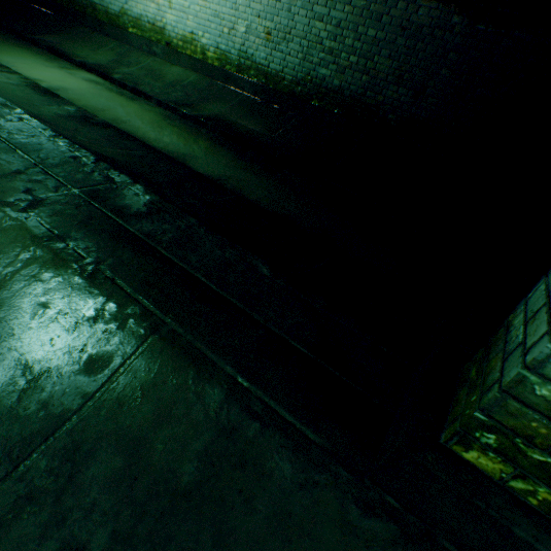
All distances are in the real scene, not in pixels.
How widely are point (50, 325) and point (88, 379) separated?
32 cm

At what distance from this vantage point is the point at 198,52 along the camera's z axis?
688 centimetres

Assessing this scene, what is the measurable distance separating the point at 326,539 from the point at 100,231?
5.69 feet

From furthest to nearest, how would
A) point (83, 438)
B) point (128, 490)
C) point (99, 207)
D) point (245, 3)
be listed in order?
point (245, 3) → point (99, 207) → point (83, 438) → point (128, 490)

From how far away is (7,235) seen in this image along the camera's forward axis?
1.67 m

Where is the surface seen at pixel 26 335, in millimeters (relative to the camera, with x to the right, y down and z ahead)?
(-1039, 253, 1384)

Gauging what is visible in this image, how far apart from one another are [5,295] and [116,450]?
3.00 ft

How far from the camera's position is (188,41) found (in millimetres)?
6923

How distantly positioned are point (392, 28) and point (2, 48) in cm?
715

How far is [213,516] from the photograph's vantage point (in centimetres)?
101

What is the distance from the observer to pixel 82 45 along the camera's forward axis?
773 centimetres

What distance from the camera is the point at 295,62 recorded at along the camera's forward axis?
5.83 m

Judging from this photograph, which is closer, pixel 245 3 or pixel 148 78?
pixel 245 3

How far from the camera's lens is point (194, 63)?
691cm

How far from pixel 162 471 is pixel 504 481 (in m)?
1.05

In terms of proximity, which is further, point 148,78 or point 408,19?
point 148,78

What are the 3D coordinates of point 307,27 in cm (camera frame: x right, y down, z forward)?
(52, -401, 551)

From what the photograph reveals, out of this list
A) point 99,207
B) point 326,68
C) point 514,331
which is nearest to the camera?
point 514,331

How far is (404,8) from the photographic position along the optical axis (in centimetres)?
468

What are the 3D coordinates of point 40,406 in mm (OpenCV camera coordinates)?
(-866, 486, 1212)

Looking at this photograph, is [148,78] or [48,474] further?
[148,78]

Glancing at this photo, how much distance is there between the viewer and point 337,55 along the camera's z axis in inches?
212

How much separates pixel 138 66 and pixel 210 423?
8169mm
